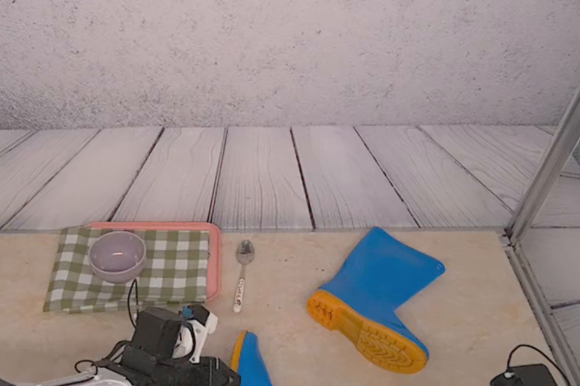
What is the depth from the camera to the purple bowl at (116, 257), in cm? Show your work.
Opposite edges: (87, 257), (145, 257)
Physical span ≈ 11.4 cm
Apparent span = 145 - 87 = 58 px
Focal length ≈ 570 px
Distance = focal length · physical span / apparent span = 570 · 11.4 / 58 = 112.0 cm
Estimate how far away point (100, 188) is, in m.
1.184
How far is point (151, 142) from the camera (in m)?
1.105
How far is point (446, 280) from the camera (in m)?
1.149
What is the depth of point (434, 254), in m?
1.199
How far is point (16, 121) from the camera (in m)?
1.061
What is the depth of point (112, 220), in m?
1.252
